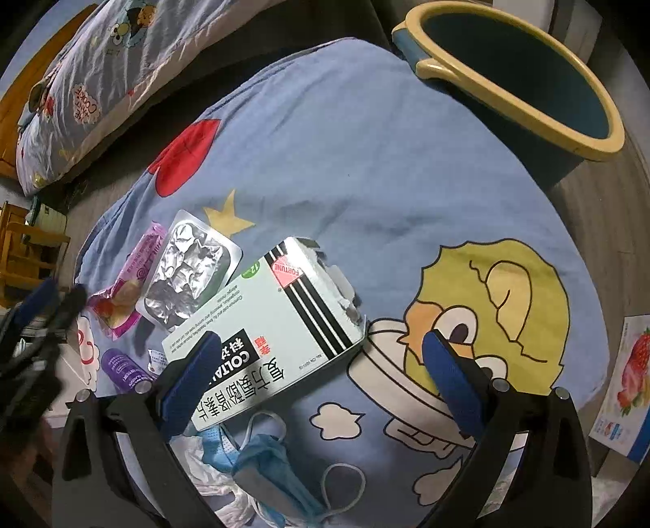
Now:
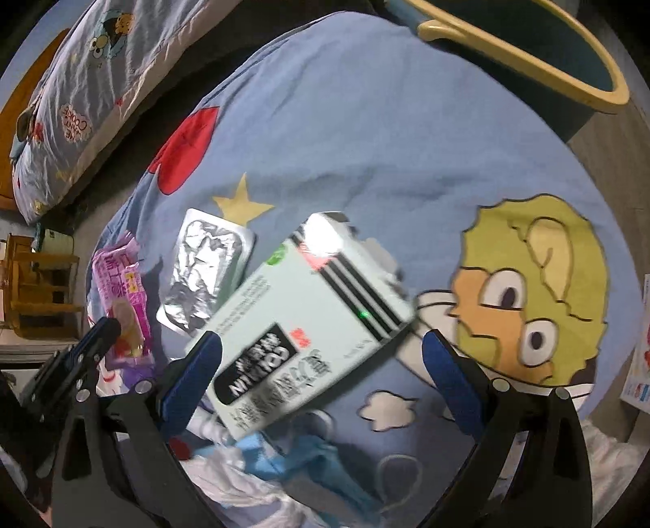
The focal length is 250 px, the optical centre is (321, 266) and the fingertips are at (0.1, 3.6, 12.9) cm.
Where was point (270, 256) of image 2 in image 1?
[246, 270]
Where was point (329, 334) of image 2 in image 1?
[287, 345]
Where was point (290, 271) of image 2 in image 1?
[260, 286]
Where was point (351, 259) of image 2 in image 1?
[313, 282]
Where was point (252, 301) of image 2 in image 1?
[225, 308]
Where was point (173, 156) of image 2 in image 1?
[172, 161]
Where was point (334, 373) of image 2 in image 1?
[289, 380]
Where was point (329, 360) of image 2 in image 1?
[285, 368]
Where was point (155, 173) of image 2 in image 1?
[154, 174]
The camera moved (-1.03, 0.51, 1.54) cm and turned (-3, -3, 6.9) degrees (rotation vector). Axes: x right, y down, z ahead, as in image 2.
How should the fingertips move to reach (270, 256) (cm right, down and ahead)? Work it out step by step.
In image 1: (246, 270)
Lens distortion: too large to triangulate
Depth by eye ≈ 13.2 cm
Right of the camera = (x - centre x) · depth / focal length = (270 - 321) · 13.2 / 250 = -2.7 cm
Down from the camera = (y - centre y) · depth / focal length = (256 - 266) · 13.2 / 250 = -0.5 cm
From the fingertips = (right, down, depth) - fingertips = (-2.7, -0.5, 13.2) - (0.1, 3.6, 12.9) = (-2.8, -4.1, 0.3) cm
Would the fingertips close on that exact spot? no
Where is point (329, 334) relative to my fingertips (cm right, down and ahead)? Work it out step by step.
In image 1: (287, 345)
Lens distortion: small
Corrected for the turn = (287, 345) rotated by (3, 3, -6.9) degrees = (309, 333)
Parallax in x = 309 - 329 = -20 px
Pixels from centre = 309 - 321 = -12 px
Depth = (focal length · move right - pixels from centre · move ahead) / parallax = (250 · (-1.03) - (-12) · 1.54) / (-20) = (-257.5 - (-18.48)) / (-20) = -239.02 / (-20) = 12.0 cm
Right of the camera = (x - centre x) · depth / focal length = (329 - 321) · 12.0 / 250 = 0.4 cm
Down from the camera = (y - centre y) · depth / focal length = (334 - 266) · 12.0 / 250 = 3.3 cm
From the fingertips = (right, down, depth) - fingertips = (0.4, 3.3, 12.0) - (0.1, 3.6, 12.9) = (0.3, -0.3, -0.9) cm
Would the fingertips close on that exact spot? yes
